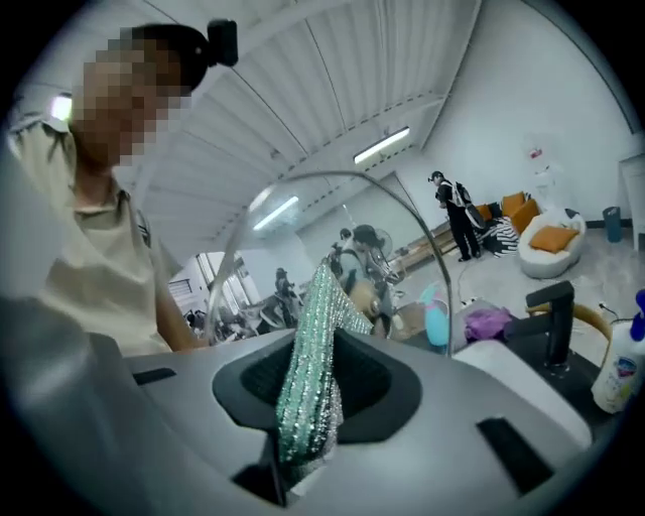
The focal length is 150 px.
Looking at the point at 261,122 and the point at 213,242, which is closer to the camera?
the point at 261,122

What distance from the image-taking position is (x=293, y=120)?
4.982 feet

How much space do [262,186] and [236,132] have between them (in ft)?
4.030

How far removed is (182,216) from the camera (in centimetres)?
195.7

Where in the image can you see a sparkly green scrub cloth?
(313, 364)

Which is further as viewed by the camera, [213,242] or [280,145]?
[213,242]

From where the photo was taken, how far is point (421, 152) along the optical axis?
127.66 inches

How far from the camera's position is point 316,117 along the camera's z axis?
1609mm

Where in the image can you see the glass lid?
(333, 233)

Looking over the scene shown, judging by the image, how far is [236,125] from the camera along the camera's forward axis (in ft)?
4.013

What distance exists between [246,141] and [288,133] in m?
0.575

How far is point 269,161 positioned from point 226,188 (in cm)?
81.5

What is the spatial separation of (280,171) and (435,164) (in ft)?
12.729

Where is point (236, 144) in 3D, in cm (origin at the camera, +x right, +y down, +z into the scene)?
(-105.6, -136.2, 146.0)

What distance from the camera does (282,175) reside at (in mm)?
2521

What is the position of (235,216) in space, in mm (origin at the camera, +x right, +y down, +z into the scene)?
(-1845, -841, 2895)

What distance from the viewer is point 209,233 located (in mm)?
2891

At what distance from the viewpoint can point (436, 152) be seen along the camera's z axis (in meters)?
2.782
